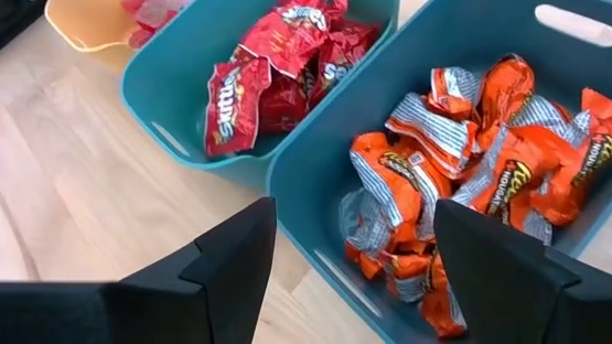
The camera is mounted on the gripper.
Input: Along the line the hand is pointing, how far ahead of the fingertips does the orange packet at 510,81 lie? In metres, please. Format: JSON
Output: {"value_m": 0.13}
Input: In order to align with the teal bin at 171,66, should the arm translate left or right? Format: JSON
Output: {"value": "left"}
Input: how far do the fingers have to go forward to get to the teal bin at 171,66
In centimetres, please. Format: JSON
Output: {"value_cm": 21}
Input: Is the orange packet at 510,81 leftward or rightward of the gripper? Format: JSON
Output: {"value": "right"}
